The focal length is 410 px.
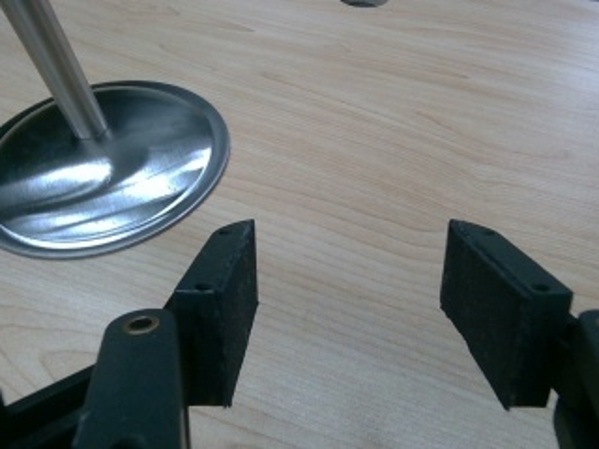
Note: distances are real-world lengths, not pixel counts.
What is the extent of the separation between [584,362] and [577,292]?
154mm

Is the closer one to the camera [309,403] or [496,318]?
[496,318]

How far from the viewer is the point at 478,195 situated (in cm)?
22.4

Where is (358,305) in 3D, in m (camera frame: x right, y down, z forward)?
(0.027, 0.037, 0.184)

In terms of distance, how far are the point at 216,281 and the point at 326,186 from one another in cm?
16.1

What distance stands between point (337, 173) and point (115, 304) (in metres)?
0.13

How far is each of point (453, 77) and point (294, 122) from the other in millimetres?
128

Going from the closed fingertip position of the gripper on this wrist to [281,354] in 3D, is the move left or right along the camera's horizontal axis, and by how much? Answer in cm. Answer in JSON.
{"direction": "left", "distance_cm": 2.1}

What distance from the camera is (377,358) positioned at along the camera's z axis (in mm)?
169

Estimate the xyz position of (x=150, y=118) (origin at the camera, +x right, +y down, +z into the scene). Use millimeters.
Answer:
(-92, -65, 254)

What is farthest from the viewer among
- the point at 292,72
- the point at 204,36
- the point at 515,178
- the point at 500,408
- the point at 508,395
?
the point at 204,36

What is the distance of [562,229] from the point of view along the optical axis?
0.21m

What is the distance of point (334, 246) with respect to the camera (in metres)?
0.20

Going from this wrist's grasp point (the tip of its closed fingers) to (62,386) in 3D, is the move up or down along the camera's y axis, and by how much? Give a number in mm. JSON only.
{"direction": "down", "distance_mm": 19}

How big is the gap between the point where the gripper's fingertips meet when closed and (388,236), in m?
0.10

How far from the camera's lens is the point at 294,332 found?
17.7 centimetres

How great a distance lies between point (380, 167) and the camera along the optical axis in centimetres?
23.7

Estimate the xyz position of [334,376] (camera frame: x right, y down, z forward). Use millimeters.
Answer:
(14, 62, 165)

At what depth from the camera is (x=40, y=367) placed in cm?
16.9

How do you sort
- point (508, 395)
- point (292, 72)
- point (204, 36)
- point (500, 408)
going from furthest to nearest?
point (204, 36), point (292, 72), point (500, 408), point (508, 395)

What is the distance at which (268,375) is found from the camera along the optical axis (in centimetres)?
16.6

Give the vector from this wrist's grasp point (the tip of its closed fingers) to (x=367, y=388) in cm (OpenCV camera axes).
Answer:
(1.4, 5.9, 5.0)

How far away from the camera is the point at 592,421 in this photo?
0.06 meters

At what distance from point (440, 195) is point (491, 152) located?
0.172 feet

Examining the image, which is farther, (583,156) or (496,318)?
(583,156)

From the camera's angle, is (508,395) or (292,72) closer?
(508,395)

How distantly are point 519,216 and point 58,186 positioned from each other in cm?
24.8
